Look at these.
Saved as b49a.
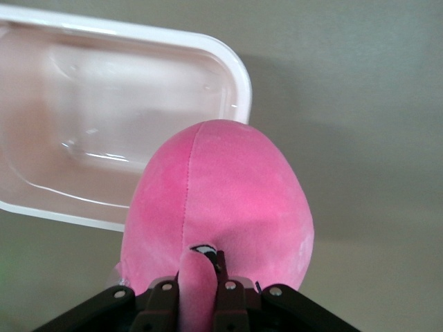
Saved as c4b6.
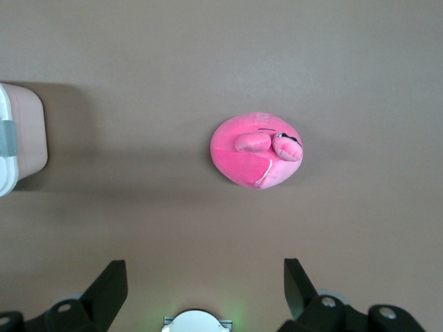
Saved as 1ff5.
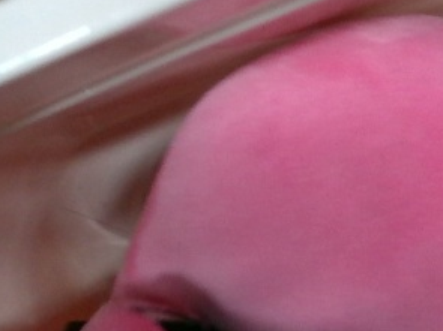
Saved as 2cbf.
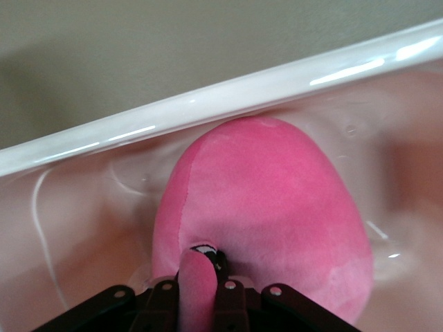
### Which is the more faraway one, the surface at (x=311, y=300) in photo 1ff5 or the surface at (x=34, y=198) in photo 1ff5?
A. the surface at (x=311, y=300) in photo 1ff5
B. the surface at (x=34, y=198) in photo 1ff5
B.

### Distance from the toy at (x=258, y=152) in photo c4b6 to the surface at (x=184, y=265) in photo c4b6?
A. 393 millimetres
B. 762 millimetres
A.

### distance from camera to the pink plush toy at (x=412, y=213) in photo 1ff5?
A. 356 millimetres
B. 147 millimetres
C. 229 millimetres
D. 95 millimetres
B.

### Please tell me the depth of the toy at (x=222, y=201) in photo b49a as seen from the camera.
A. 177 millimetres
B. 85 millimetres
A.

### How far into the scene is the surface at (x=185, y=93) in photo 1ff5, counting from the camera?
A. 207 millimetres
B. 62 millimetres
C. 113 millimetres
A.

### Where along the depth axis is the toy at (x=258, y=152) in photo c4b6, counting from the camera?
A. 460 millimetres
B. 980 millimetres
A.

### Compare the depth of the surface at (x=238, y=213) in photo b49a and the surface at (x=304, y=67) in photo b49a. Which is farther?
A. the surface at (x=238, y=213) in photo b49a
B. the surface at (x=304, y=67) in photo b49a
B.

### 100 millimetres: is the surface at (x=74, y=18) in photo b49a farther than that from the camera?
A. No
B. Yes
B.

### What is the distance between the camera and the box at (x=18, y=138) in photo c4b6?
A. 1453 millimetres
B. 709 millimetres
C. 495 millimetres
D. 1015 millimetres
C.

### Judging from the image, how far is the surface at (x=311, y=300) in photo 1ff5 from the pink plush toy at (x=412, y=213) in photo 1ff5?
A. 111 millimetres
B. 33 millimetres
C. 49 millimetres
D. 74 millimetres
B.

